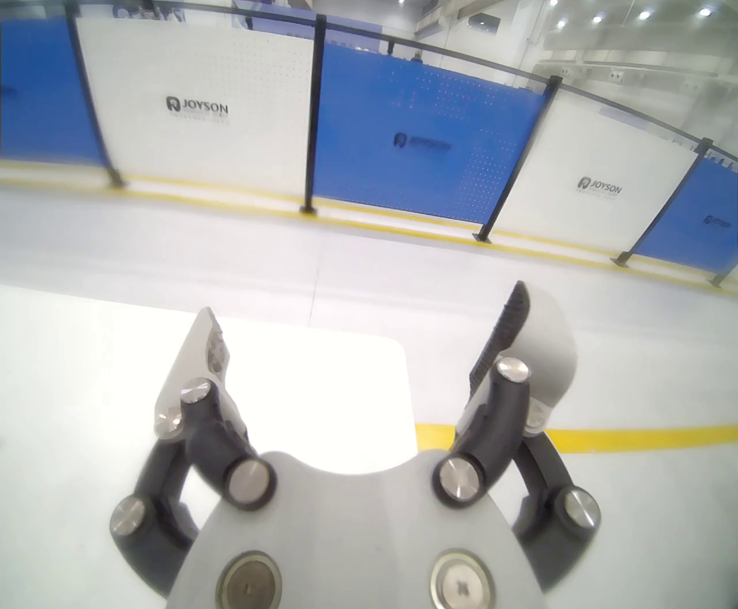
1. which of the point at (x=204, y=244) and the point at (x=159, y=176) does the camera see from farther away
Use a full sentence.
Of the point at (x=204, y=244) and the point at (x=159, y=176), the one with the larger depth is the point at (x=159, y=176).
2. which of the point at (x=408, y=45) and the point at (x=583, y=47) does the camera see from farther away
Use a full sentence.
Of the point at (x=408, y=45) and the point at (x=583, y=47), the one with the larger depth is the point at (x=583, y=47).
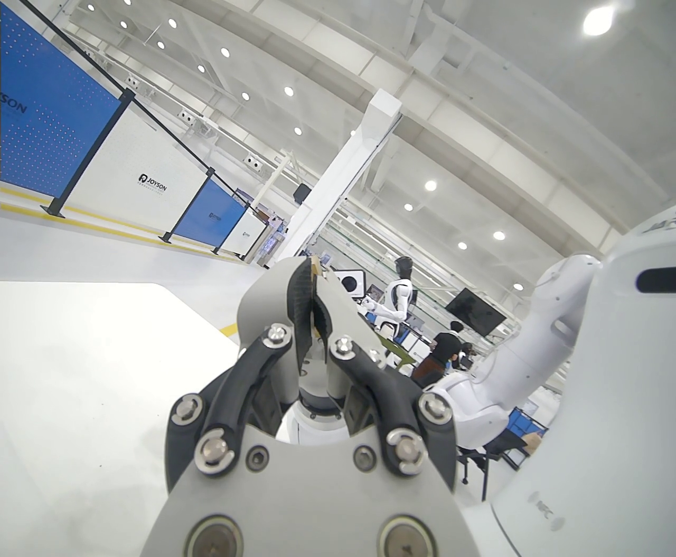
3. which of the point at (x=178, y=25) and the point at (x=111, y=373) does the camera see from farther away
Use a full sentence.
Of the point at (x=178, y=25) and the point at (x=111, y=373), the one with the larger depth is the point at (x=178, y=25).
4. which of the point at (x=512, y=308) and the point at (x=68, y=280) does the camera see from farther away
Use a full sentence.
Of the point at (x=512, y=308) and the point at (x=68, y=280), the one with the larger depth is the point at (x=512, y=308).
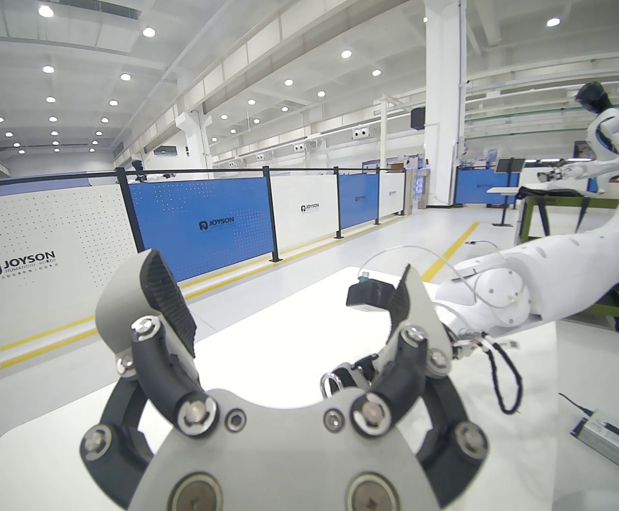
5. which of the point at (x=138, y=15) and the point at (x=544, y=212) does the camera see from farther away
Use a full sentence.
Of the point at (x=138, y=15) and the point at (x=544, y=212), the one with the larger depth is the point at (x=138, y=15).
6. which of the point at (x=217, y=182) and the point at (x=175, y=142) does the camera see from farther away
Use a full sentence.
Of the point at (x=217, y=182) and the point at (x=175, y=142), the one with the larger depth is the point at (x=175, y=142).
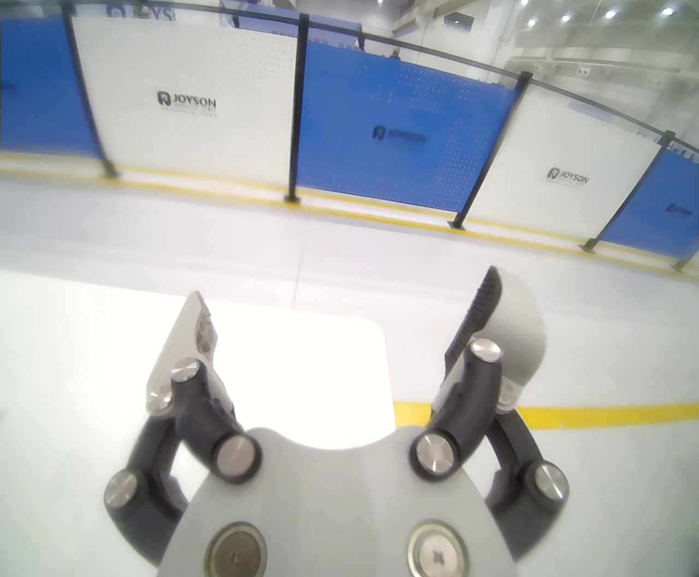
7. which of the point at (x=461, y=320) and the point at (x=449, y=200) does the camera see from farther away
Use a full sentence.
Of the point at (x=461, y=320) and the point at (x=449, y=200), the one with the larger depth is the point at (x=449, y=200).
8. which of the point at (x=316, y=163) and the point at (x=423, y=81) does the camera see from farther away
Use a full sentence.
Of the point at (x=316, y=163) and the point at (x=423, y=81), the one with the larger depth is the point at (x=316, y=163).
